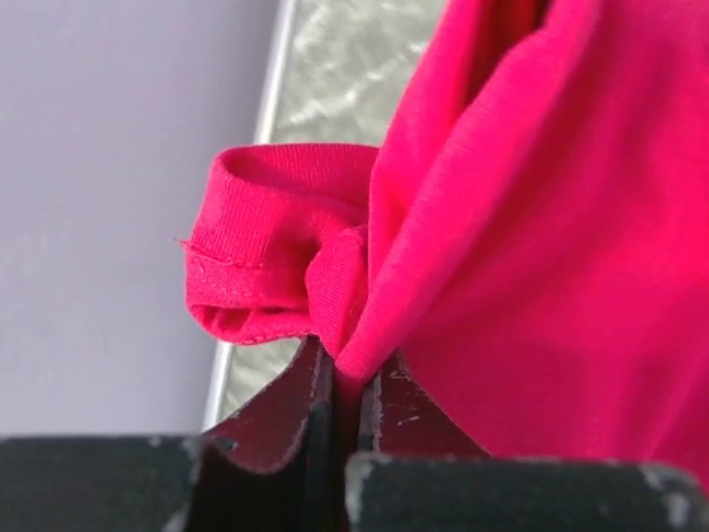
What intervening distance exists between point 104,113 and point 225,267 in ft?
0.609

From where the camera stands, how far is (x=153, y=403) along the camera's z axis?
349mm

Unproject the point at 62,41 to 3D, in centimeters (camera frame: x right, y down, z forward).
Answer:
(-12.3, -9.5, 25.4)

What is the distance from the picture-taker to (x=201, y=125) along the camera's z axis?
31.5cm

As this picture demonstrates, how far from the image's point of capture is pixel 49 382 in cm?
29.9

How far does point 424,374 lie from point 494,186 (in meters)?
0.050

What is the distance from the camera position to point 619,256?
0.151 m

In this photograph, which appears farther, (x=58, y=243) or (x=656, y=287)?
(x=58, y=243)

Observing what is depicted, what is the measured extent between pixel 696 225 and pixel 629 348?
3.7 cm

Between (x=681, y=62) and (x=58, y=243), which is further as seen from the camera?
(x=58, y=243)

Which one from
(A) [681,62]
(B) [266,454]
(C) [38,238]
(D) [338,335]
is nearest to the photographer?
(B) [266,454]

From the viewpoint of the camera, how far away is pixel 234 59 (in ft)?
1.039

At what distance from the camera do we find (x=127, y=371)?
1.083ft

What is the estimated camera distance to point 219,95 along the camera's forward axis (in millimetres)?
317

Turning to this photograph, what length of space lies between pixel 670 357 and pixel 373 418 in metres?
0.102

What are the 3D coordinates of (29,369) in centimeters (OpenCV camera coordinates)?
(-15.6, 5.0, 29.0)

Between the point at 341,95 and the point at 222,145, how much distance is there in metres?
0.089

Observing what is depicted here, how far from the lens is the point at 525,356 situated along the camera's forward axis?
5.96 inches

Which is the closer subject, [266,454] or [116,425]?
[266,454]

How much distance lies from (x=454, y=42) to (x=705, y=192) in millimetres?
77

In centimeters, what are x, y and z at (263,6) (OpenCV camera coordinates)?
(-4.8, -13.9, 31.7)

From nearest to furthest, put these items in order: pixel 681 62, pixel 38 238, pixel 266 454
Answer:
pixel 266 454 → pixel 681 62 → pixel 38 238

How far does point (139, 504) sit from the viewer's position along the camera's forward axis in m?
0.032
